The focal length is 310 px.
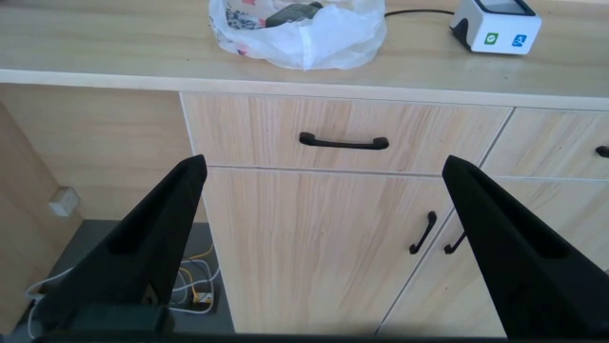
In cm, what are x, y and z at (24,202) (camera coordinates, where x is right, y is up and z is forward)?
(-94.7, -8.3, 105.3)

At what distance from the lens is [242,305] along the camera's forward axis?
85.3 cm

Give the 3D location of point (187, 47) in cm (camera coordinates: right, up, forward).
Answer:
(-17.6, 19.3, 46.6)

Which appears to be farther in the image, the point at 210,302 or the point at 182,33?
the point at 210,302

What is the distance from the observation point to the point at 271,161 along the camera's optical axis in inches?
19.47

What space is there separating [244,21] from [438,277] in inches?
27.20

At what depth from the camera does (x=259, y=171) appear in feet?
1.670

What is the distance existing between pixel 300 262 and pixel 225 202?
0.239 m

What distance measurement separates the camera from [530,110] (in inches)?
17.28

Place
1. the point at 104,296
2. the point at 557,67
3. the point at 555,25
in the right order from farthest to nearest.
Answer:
the point at 555,25 > the point at 557,67 > the point at 104,296

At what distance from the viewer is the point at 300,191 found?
54.3 cm

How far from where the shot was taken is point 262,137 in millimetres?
463

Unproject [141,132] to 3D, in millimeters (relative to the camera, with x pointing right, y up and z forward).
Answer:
(-541, 146, 1029)

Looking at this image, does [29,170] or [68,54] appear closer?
[68,54]

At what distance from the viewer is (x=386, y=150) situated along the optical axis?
48.2 cm

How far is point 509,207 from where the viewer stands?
102 millimetres

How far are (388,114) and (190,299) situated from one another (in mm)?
1032

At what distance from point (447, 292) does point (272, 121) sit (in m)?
0.660

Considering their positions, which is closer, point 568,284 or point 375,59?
point 568,284

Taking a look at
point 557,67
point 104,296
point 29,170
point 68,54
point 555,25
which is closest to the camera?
point 104,296

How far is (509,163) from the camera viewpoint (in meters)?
0.505

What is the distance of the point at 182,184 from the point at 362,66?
0.398m

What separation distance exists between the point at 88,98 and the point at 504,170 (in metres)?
1.091
